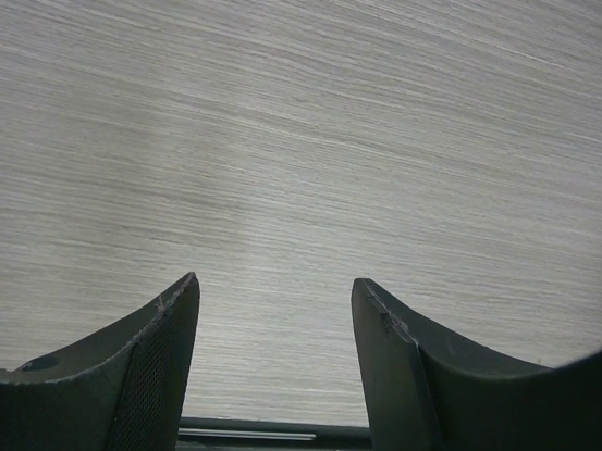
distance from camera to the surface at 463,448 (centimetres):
6.4
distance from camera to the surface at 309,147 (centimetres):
31.5
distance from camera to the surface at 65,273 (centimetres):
27.8
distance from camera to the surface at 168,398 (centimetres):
10.5
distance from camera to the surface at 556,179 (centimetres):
37.9
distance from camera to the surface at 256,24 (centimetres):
29.5
